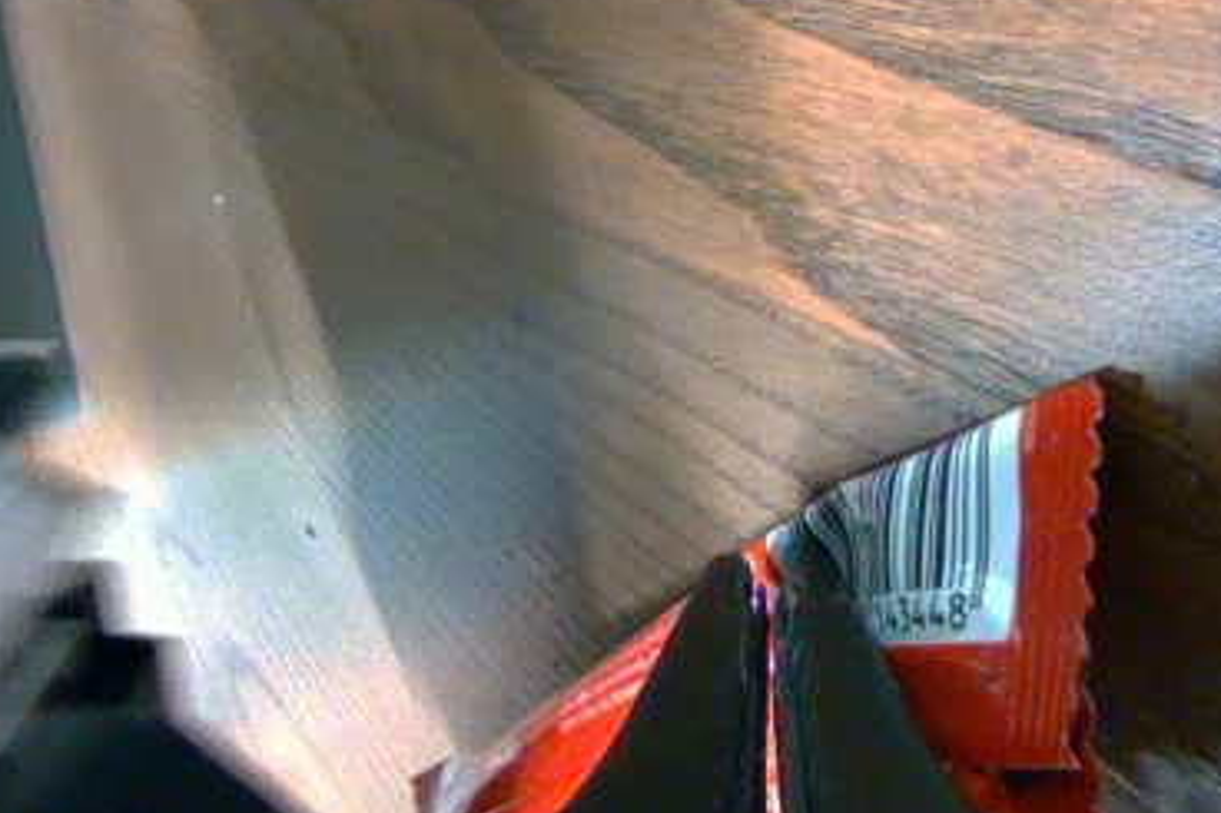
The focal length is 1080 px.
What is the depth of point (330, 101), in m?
0.17
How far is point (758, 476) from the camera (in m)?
0.10
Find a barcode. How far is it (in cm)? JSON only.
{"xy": [910, 525], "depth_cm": 8.0}
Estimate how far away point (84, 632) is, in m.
0.16
